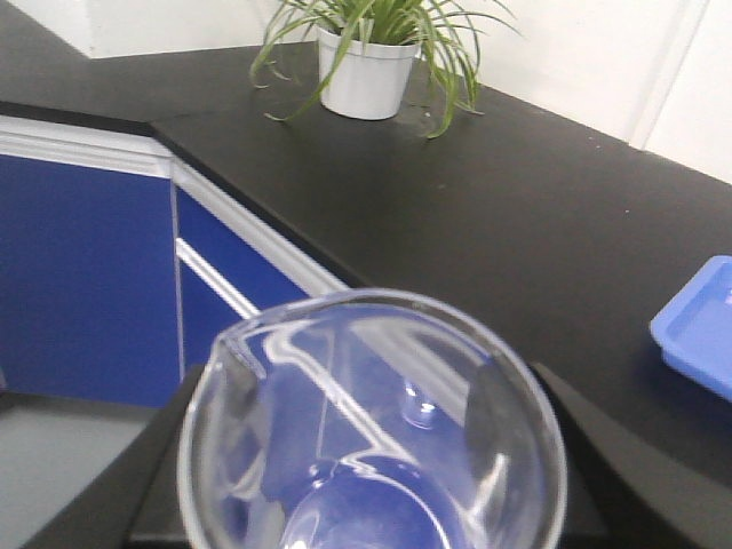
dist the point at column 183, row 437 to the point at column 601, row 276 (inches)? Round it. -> 26 inches or so.
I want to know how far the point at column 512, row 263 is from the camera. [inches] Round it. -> That's 27 inches.
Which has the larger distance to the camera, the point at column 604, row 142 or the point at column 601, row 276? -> The point at column 604, row 142 lies farther out.
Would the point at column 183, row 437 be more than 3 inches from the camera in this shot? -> yes
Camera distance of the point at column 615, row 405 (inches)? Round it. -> Maybe 19 inches.
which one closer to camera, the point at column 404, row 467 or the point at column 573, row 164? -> Looks like the point at column 404, row 467.
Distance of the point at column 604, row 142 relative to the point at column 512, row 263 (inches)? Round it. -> About 21 inches.
